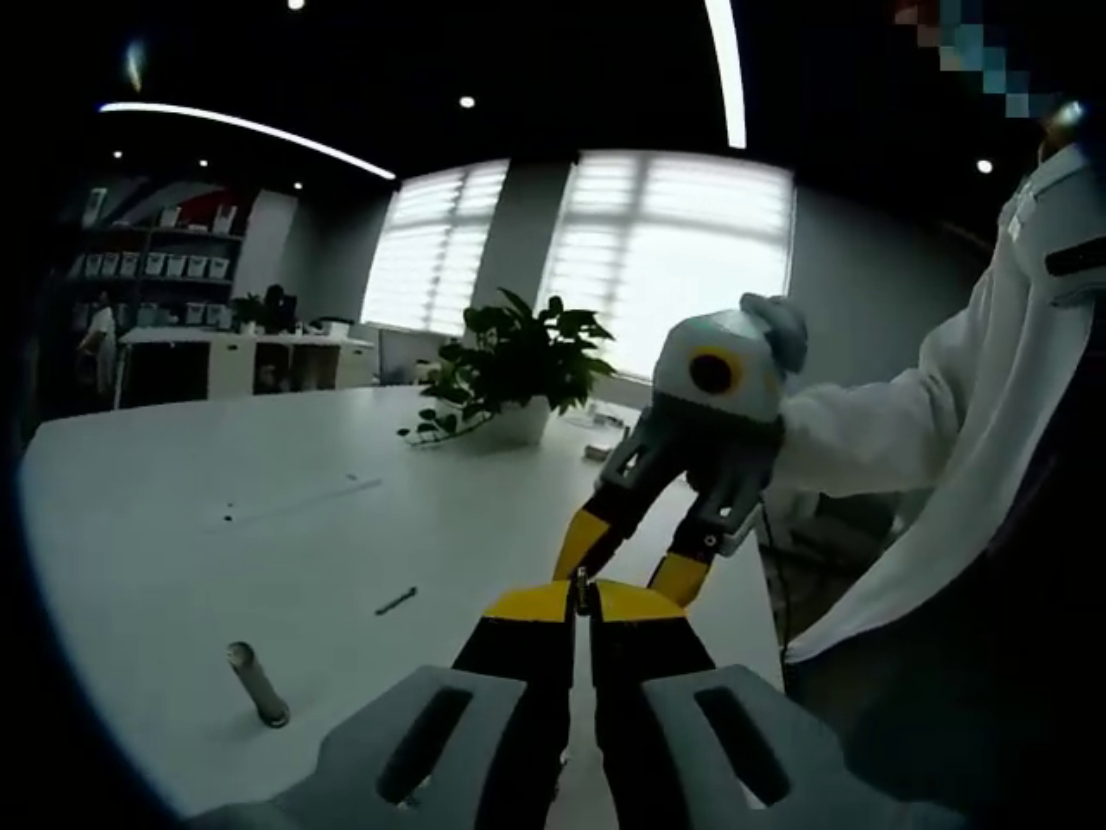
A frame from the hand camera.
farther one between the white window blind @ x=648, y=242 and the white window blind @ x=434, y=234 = the white window blind @ x=434, y=234
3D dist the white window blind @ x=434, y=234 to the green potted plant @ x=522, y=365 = 322.2 centimetres
